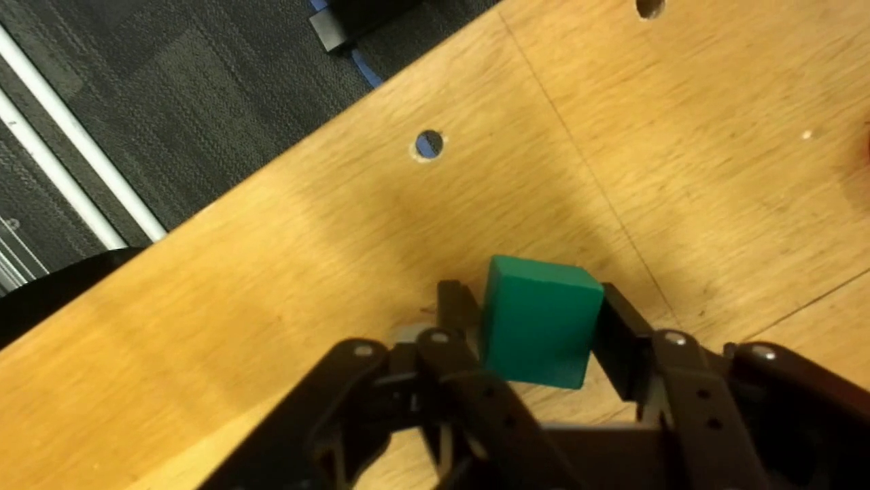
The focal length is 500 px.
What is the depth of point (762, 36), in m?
0.155
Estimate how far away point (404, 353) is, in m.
0.127
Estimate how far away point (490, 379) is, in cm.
10.0
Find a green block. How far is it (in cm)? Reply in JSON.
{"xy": [545, 297], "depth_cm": 14.8}
